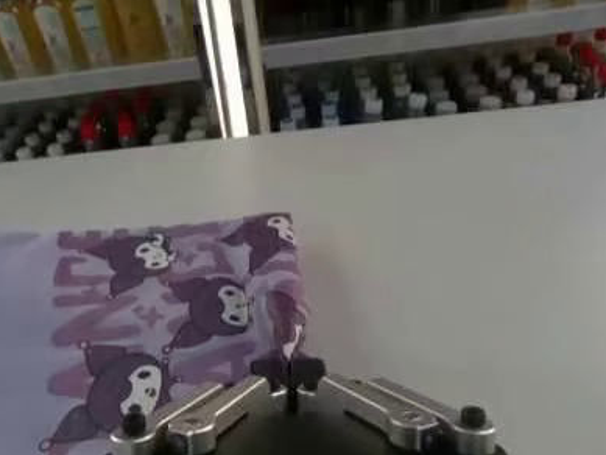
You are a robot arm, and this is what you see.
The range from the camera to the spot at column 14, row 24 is 89.8 cm.
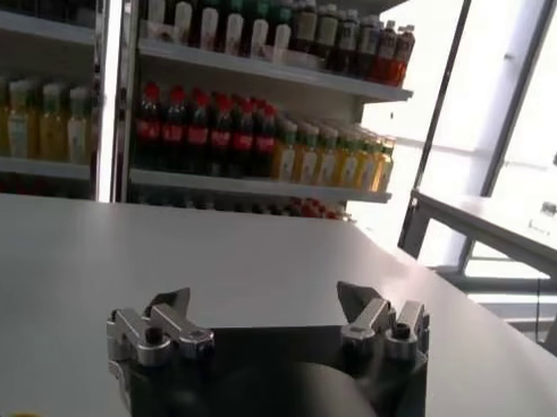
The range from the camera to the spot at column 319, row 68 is 120.5 cm.
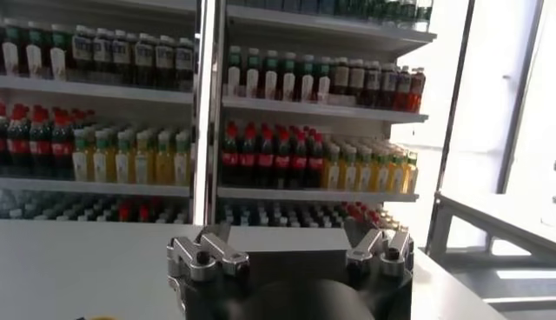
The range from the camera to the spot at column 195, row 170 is 101.9 cm.
